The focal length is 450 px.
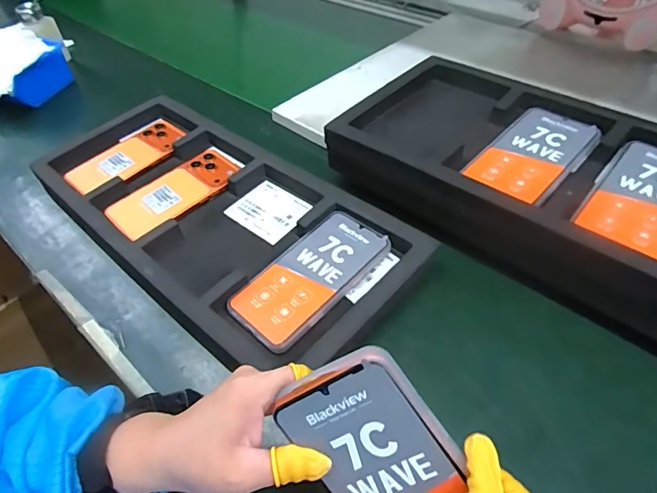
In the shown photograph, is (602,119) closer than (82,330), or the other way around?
(82,330)

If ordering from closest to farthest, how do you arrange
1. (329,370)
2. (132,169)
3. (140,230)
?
(329,370)
(140,230)
(132,169)

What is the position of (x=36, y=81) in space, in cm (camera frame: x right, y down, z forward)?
(-47.5, -26.8, 69.6)

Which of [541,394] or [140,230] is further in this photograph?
[140,230]

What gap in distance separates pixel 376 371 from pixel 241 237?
0.292 m

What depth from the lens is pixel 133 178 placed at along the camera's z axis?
564 mm

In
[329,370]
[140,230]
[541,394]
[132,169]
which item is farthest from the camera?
[132,169]

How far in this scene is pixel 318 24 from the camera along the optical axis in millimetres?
1028

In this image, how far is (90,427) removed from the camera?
0.927 feet

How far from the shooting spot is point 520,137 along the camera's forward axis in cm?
49.8

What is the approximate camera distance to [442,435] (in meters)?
0.255

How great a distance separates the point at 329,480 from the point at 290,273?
21.6 cm

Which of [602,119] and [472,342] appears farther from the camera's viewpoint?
[602,119]

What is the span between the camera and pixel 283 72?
3.565 feet

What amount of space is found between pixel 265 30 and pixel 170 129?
1.970 ft

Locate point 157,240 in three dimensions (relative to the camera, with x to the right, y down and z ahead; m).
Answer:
(-0.188, -0.007, 0.478)

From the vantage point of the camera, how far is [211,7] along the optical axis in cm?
116.3

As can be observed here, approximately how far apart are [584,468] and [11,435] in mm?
404

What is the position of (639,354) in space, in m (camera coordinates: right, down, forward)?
(0.265, 0.092, 0.410)

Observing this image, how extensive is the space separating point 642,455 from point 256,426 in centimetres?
29.9

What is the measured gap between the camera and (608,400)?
0.388 metres

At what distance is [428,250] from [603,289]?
14.5cm

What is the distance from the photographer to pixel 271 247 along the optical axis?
48.4 cm
